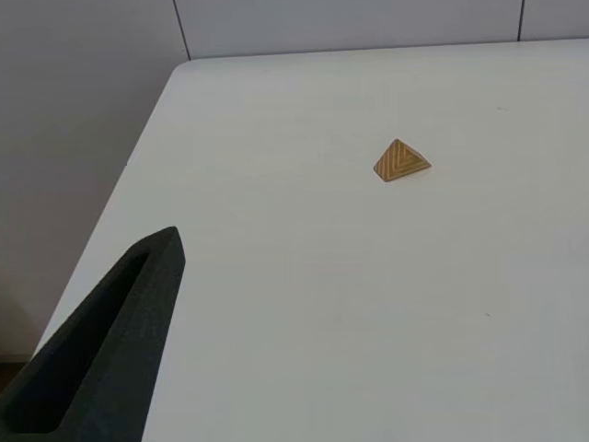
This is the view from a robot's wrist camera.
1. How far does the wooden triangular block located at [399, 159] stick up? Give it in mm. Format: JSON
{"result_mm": 18}
